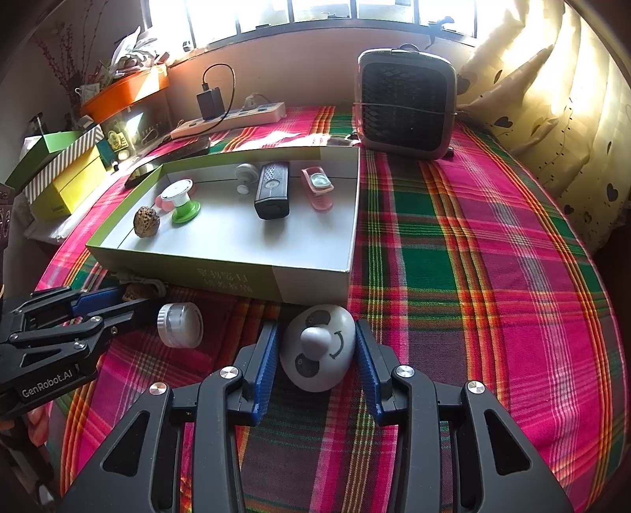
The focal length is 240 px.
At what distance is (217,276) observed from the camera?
0.132 m

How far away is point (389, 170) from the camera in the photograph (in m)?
0.236

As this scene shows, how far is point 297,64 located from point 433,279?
0.545 m

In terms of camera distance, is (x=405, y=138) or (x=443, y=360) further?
(x=405, y=138)

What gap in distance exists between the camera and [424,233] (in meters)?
0.172

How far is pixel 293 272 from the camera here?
11.5 centimetres

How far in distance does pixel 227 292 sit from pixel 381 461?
13.0 cm

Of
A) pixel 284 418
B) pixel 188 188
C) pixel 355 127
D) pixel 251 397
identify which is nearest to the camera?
pixel 251 397

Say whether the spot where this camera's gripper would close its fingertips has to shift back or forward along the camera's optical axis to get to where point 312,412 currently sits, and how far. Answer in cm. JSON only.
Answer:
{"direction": "back", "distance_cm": 2.6}

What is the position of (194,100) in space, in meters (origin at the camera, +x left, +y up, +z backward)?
(0.327, 0.449, -0.495)

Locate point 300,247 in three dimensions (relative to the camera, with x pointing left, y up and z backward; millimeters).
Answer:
(10, 12, -172)

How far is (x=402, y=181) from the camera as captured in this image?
221 mm

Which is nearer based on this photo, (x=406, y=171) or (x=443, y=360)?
(x=443, y=360)

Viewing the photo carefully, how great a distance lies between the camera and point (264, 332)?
0.344 feet

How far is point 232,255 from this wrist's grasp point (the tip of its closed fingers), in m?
0.086

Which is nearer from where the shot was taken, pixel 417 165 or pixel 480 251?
pixel 480 251

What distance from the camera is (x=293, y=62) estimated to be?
1.341ft

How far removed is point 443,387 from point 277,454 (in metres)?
0.081

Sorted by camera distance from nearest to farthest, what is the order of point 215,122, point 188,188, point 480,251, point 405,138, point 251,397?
point 251,397 < point 480,251 < point 188,188 < point 405,138 < point 215,122

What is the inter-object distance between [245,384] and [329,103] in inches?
22.57

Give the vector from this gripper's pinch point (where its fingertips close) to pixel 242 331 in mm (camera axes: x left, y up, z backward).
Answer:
(43, -3, -6)

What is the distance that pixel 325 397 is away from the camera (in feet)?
0.354

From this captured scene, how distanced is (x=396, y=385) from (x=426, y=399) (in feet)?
0.044

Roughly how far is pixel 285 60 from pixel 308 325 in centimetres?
57.7

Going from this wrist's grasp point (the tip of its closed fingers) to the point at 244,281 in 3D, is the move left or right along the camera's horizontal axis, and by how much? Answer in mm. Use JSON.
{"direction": "left", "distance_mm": 39}

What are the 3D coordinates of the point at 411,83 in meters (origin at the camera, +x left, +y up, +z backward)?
(-0.100, 0.187, -0.185)

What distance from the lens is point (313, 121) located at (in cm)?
37.1
